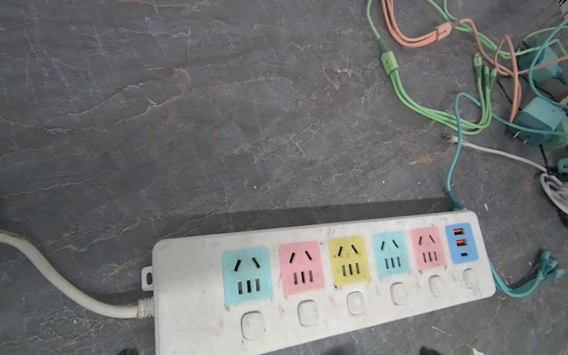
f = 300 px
Relative to the spot at pixel (9, 14), how far back does the spot at pixel (508, 106) sit? Answer in cm.
19.1 cm
Work out which of the spot at pixel (222, 159) and the spot at pixel (39, 321) is closer to the camera.
The spot at pixel (39, 321)
Could you estimate how far the spot at pixel (244, 188) is from the camera? Answer in cm.
25.4 cm
